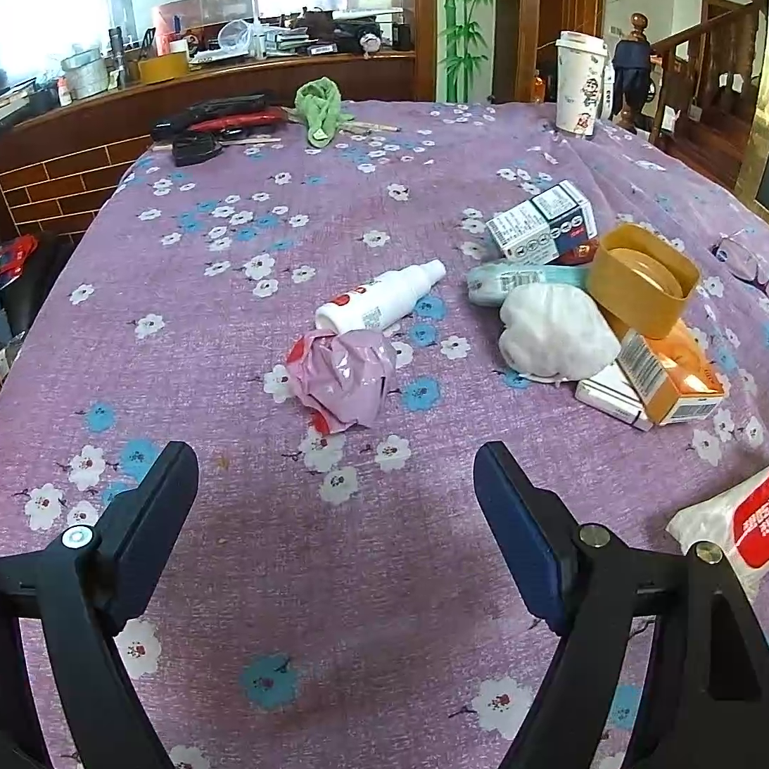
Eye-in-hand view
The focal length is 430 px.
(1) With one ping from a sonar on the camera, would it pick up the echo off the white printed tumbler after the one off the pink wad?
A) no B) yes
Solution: B)
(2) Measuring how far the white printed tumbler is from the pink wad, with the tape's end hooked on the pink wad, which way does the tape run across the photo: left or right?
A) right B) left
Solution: A)
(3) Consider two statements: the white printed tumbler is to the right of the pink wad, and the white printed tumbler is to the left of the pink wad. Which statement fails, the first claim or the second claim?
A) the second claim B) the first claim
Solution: A)
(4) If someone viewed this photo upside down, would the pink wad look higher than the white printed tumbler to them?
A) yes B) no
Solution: A)
